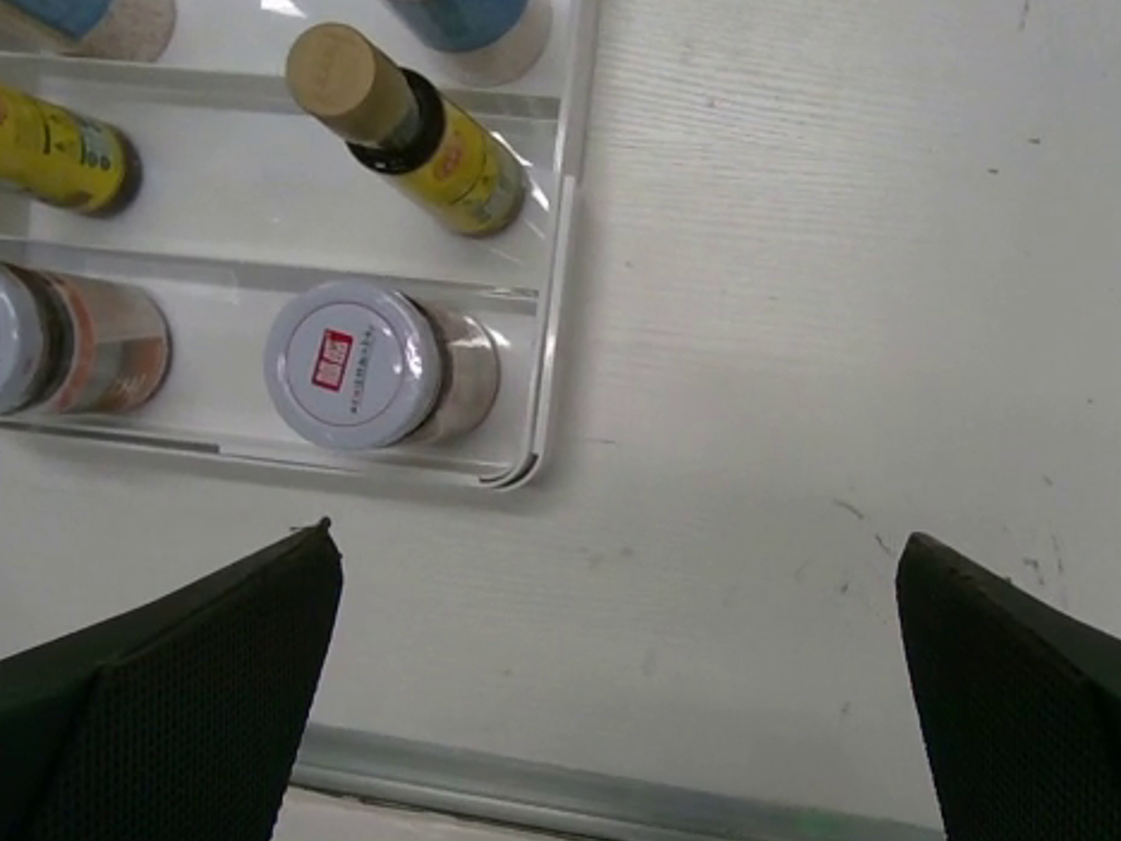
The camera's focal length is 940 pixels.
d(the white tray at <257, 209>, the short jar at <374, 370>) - 15.6 centimeters
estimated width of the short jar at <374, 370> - 5.6 centimeters
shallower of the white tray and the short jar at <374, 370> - the short jar
